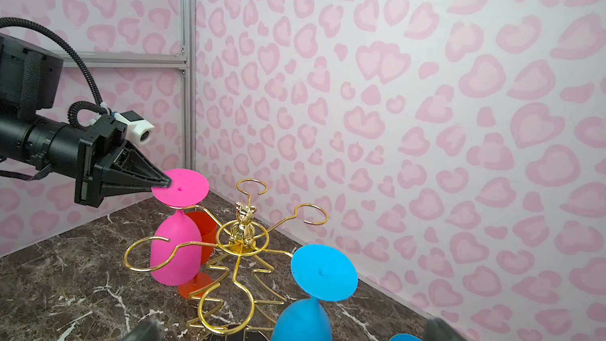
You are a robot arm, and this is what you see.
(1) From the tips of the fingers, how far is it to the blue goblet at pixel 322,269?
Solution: 21.9 centimetres
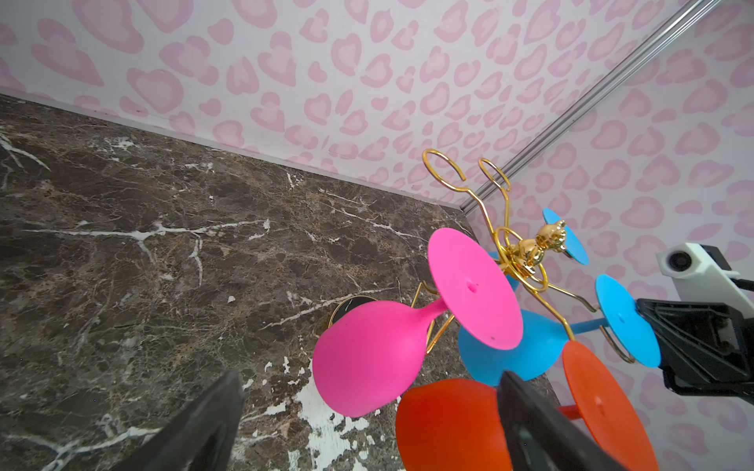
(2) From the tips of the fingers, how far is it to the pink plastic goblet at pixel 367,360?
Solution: 12.0 centimetres
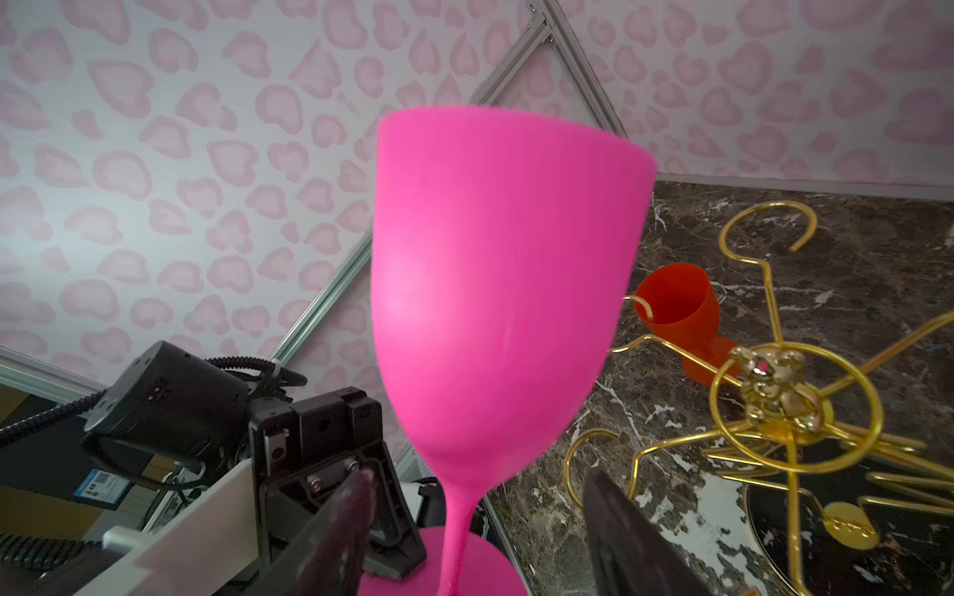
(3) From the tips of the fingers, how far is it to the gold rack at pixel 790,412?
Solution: 17.2 centimetres
